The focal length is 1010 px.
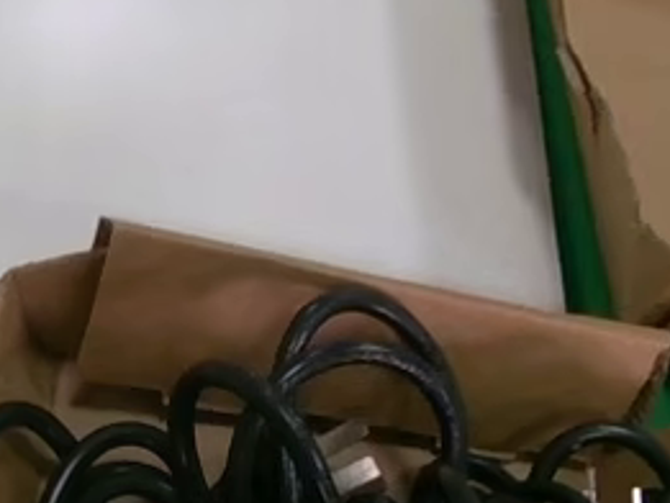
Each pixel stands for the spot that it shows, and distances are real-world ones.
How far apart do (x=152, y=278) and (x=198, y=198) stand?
0.089m

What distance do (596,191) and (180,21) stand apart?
0.547 feet

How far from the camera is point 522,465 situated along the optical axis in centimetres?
32.9

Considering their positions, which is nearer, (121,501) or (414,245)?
(121,501)

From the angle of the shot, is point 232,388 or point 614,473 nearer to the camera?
point 232,388

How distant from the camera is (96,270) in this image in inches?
10.20

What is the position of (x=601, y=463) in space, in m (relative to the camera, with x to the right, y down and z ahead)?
(0.081, 0.065, 0.309)

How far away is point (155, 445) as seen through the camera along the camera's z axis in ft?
0.895

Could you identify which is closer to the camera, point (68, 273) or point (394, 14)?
point (68, 273)

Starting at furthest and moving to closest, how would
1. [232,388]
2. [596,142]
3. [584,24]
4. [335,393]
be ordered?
[584,24]
[596,142]
[335,393]
[232,388]

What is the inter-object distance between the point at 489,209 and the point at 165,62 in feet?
0.436

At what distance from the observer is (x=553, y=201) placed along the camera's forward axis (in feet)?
1.315

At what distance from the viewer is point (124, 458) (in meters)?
0.282

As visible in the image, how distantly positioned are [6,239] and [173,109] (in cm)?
8.2

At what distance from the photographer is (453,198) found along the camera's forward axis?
0.384 m

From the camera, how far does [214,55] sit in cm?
38.2

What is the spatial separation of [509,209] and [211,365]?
0.576ft

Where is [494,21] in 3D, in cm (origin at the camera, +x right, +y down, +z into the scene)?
(6.8, -9.8, 44.3)

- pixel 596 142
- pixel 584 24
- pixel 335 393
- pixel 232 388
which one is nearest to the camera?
pixel 232 388

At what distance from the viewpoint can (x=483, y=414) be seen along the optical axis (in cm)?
31.4

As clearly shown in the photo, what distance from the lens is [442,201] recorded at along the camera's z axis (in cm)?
38.1

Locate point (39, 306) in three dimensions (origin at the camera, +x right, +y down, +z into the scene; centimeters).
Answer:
(-7.9, 1.5, 26.6)

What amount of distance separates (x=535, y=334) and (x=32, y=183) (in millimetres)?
168
